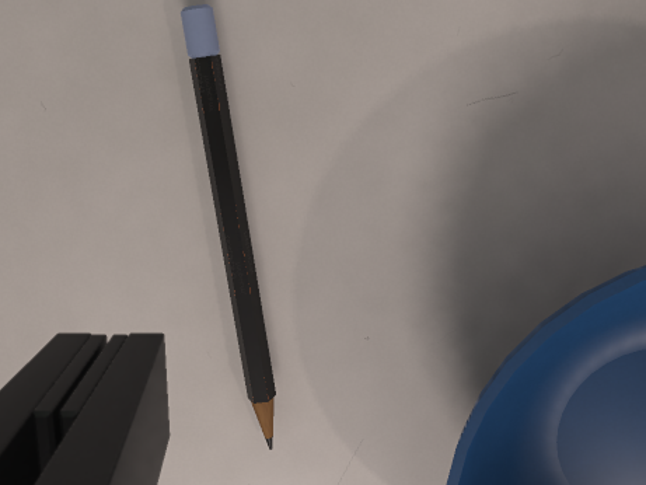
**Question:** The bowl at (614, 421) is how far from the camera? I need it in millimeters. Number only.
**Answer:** 217

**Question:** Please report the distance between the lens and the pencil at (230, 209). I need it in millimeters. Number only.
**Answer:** 192

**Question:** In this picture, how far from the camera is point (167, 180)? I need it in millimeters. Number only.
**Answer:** 198

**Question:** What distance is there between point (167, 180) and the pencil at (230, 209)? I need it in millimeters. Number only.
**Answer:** 23

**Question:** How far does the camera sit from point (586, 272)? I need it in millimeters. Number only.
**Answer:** 208

